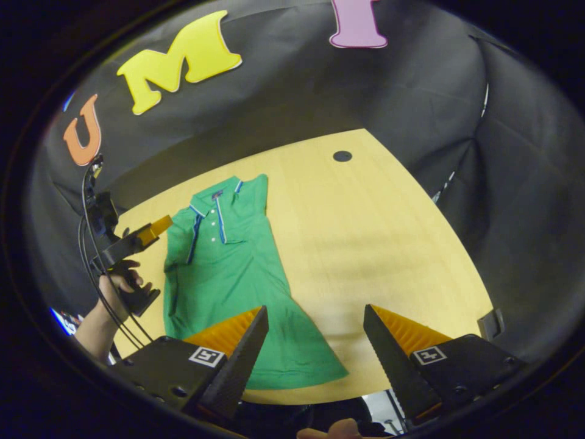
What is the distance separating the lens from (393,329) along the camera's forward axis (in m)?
0.09

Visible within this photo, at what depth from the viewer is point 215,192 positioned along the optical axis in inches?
21.46

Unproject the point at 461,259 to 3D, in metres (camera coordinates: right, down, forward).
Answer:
(0.308, 0.074, 0.264)

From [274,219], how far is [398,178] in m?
0.31

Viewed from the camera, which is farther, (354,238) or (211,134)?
(211,134)

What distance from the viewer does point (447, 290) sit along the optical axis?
24.1 cm

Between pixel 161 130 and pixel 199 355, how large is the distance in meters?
0.62

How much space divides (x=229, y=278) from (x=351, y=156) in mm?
453

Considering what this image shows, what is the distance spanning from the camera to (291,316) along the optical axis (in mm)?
284

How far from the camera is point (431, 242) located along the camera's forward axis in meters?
0.30

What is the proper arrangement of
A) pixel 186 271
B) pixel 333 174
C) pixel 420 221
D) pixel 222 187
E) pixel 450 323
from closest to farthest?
pixel 450 323
pixel 420 221
pixel 186 271
pixel 333 174
pixel 222 187

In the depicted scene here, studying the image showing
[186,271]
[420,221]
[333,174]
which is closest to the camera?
[420,221]

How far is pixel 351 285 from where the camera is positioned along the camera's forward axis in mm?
297

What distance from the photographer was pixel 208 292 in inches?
13.57

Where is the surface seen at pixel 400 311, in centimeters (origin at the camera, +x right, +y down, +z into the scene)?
(16.6, 15.9, 24.8)

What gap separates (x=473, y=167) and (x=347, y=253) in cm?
59.8

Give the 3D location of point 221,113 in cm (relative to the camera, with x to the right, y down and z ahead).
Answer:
(-19.0, -31.7, 43.6)

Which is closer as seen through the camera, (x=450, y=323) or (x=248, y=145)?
(x=450, y=323)

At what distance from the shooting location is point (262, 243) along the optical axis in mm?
386

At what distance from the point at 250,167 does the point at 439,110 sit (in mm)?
630

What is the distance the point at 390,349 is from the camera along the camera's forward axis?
0.08 m

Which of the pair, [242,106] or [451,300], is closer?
[451,300]

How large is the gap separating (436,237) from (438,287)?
0.363ft
